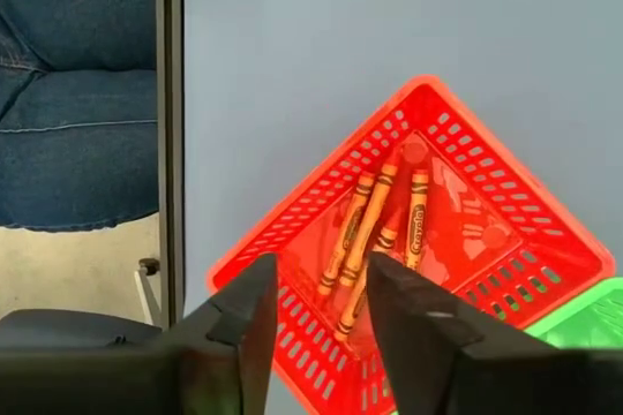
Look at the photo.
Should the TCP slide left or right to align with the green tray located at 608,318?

right

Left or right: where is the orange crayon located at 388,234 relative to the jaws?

right

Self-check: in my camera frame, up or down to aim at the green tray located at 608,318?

down

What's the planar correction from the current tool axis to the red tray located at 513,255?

111 mm to the right; 41 mm down

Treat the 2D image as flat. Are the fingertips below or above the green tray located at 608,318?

above

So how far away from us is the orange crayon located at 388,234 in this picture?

220 mm

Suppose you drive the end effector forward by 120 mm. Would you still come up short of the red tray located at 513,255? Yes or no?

no

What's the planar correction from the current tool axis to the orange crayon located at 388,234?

47 mm to the right; 38 mm down

